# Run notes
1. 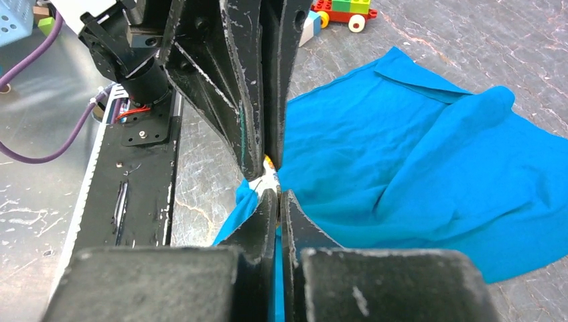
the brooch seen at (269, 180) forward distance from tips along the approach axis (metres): 0.006
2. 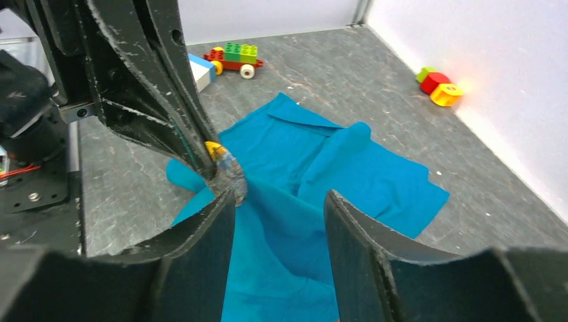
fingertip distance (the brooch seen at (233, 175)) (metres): 0.032
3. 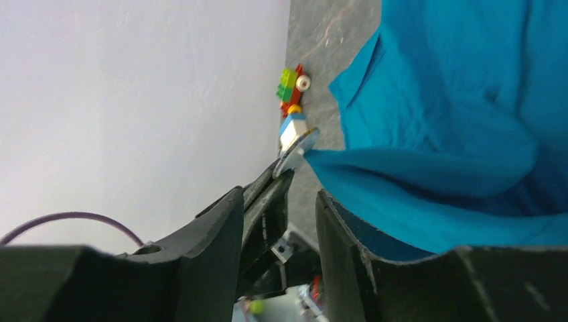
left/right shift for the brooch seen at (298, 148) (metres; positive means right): 0.011
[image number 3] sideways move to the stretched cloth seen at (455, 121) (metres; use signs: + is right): 0.187
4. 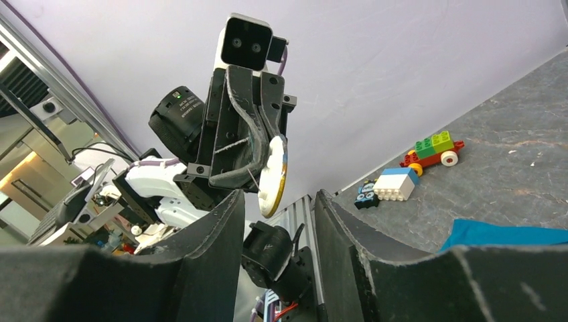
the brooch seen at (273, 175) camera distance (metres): 0.143
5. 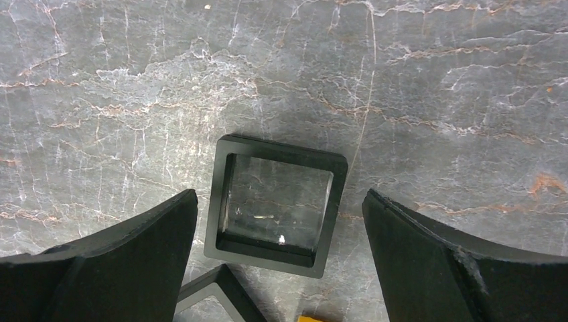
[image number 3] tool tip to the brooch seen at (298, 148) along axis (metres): 0.039
